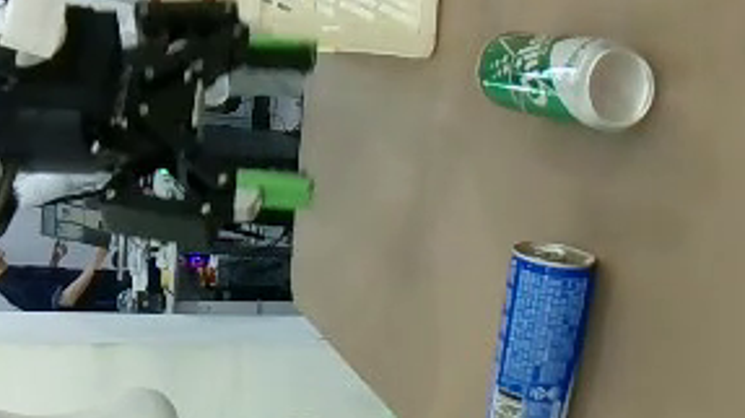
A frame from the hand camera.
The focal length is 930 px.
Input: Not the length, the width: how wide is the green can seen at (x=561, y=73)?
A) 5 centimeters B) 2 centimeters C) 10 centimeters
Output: A
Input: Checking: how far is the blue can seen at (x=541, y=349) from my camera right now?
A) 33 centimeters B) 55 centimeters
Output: B
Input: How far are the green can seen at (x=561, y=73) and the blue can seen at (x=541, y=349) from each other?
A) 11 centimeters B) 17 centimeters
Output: B
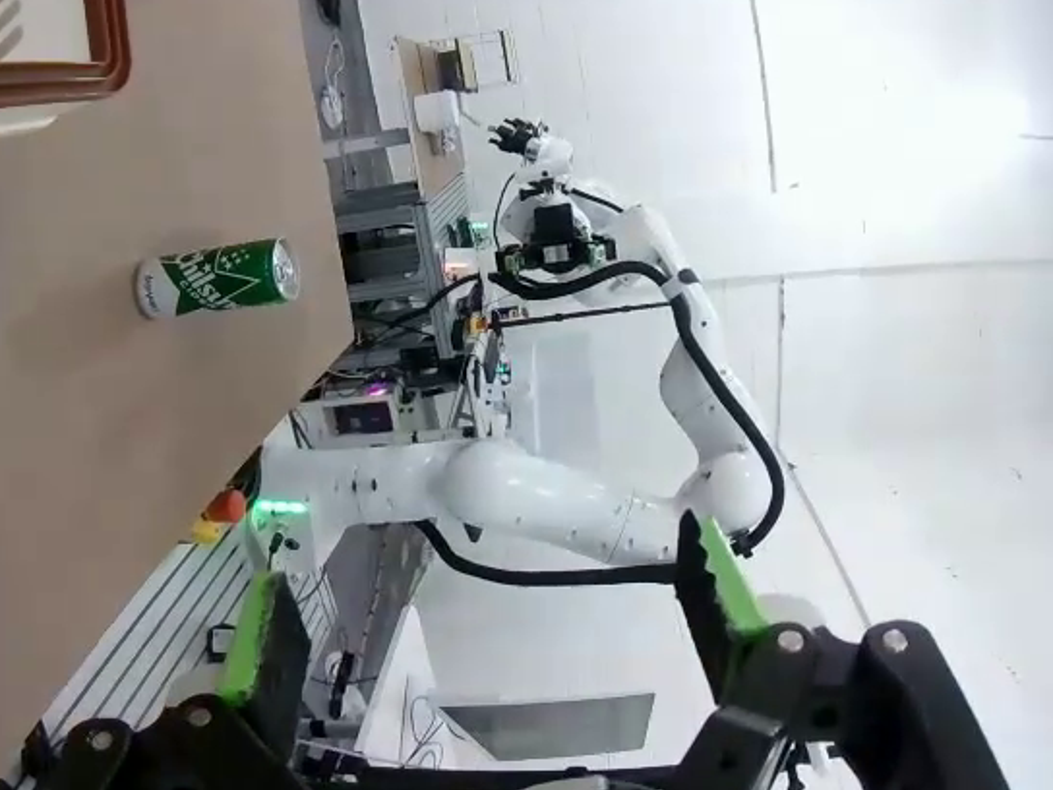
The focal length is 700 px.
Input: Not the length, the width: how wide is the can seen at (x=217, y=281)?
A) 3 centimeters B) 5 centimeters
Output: B
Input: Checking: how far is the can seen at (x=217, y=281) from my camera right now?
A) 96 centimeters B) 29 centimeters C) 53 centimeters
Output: C
